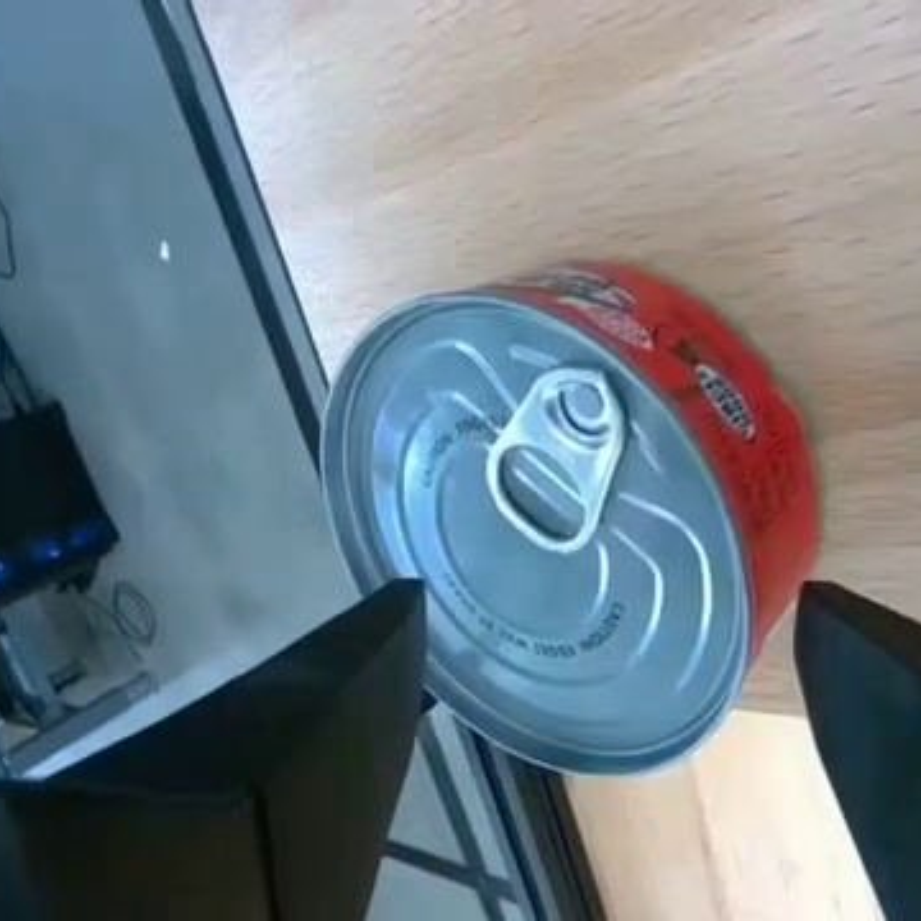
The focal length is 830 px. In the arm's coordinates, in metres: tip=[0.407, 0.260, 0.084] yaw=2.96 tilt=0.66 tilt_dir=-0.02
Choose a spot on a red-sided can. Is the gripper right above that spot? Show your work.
Red-sided can: pixel (564, 548)
Going straight down, the gripper lands at: (673, 566)
Error right in the image ≈ -0.019 m
Error up in the image ≈ -0.002 m
Image right, in the arm's axes = (cos(yaw), sin(yaw)) = (cos(2.96), sin(2.96)) = (-0.984, 0.181)
Image up, in the arm's axes = (-sin(yaw), cos(yaw)) = (-0.181, -0.984)
Move = error right × image right + error up × image up = -0.019 × (-0.984, 0.181) + (-0.002) × (-0.181, -0.984) = (0.019, -0.001) m
New position = tip + move = (0.407, 0.260) + (0.019, -0.001) = (0.426, 0.259) m
Length of the move = √(0.019² + (-0.001)²) = 0.019 m
Lined up (within 0.02 m)? 0.019 < 0.02, so yes
